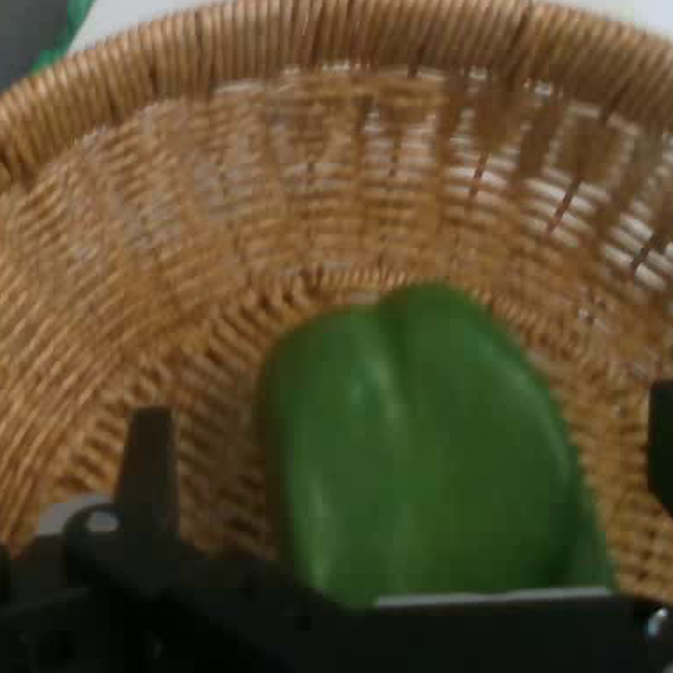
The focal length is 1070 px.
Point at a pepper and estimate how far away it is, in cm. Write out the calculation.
Location: (422, 443)
Edge pixels: (268, 497), (565, 423)
Size in the image = √((565 − 268)² + (497 − 423)²) = 306 px
True size ≈ 6.2 cm
Distance from the camera = focal length × true size / size in the image = 1070 × 6.2 / 306 = 21.7 cm
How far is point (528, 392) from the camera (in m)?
0.219
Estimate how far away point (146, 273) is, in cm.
28.9
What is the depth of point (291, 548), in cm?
21.1
